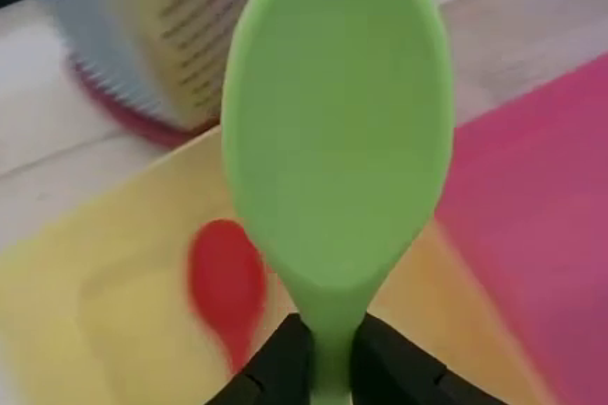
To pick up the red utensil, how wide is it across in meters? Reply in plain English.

It measures about 0.042 m.

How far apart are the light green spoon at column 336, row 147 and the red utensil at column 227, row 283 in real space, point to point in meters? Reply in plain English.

Roughly 0.171 m.

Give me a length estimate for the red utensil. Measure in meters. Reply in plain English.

Approximately 0.074 m.

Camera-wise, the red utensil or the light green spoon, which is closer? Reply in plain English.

It's the light green spoon.

